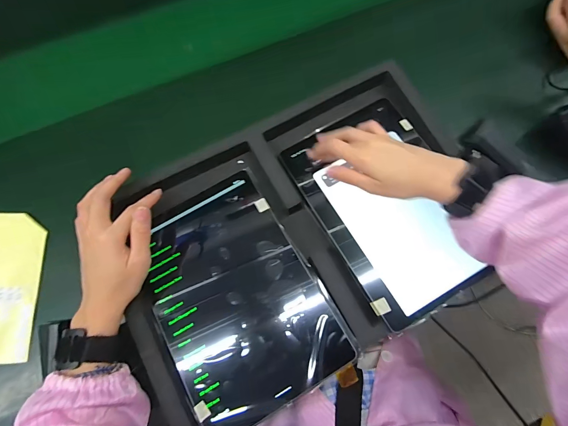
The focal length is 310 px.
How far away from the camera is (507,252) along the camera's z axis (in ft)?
0.912

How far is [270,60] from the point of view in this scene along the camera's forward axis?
1.804 ft

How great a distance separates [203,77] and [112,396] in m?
0.454

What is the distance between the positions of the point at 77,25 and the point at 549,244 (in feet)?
3.592

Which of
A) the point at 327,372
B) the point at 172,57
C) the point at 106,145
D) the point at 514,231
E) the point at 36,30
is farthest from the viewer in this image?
the point at 36,30

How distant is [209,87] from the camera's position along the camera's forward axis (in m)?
0.537

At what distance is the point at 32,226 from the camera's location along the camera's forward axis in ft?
1.343

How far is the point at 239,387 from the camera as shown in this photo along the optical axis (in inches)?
12.40

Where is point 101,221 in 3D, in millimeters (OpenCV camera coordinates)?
(-181, 9, 328)

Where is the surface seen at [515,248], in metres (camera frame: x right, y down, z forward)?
(0.212, 0.033, 0.273)

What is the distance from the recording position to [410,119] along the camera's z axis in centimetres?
41.0

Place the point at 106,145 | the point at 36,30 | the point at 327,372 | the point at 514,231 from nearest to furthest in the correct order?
the point at 514,231
the point at 327,372
the point at 106,145
the point at 36,30

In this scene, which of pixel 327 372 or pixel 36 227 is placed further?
pixel 36 227

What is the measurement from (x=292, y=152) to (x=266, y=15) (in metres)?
0.271

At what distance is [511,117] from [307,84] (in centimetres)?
33.1

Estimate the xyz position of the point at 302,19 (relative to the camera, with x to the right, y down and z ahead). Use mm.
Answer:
(33, -313, 527)

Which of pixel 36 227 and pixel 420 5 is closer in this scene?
pixel 36 227

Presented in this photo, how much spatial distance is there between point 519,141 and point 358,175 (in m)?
0.285

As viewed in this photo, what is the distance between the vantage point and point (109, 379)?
11.72 inches

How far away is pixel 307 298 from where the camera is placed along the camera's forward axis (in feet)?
1.107

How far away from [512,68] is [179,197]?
1.830 feet

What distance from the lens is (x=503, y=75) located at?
1.640 ft

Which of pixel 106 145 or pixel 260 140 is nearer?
pixel 260 140
